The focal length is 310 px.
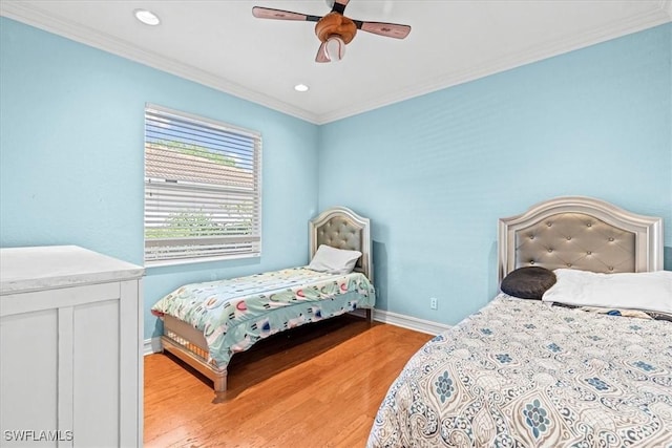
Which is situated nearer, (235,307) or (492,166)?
(235,307)

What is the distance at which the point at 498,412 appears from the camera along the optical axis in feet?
3.34

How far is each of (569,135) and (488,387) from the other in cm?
234

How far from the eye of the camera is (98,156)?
96.0 inches

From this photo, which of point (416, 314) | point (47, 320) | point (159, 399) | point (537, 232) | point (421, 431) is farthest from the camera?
point (416, 314)

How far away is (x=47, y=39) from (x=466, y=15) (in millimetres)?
2954

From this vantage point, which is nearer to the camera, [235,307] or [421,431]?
[421,431]

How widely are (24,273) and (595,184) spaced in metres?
3.30

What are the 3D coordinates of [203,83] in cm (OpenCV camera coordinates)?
(-129, -137, 305)

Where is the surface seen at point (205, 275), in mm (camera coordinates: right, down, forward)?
(-1292, 509, 3100)

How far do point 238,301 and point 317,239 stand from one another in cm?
189

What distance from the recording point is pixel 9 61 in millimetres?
2086

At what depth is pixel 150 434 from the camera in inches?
67.2

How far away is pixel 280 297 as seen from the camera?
2.59 metres

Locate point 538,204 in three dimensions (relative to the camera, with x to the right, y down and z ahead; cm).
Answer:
(162, -16, 252)

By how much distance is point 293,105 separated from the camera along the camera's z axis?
388 centimetres

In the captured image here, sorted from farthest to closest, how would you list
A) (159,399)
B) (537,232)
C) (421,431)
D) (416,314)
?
(416,314), (537,232), (159,399), (421,431)

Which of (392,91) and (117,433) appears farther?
(392,91)

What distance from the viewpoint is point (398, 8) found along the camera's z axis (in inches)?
82.8

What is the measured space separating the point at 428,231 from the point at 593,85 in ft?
5.79

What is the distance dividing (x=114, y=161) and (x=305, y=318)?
2028mm

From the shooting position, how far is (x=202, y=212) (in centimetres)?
312

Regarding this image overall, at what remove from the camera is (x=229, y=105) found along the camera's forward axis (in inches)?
130
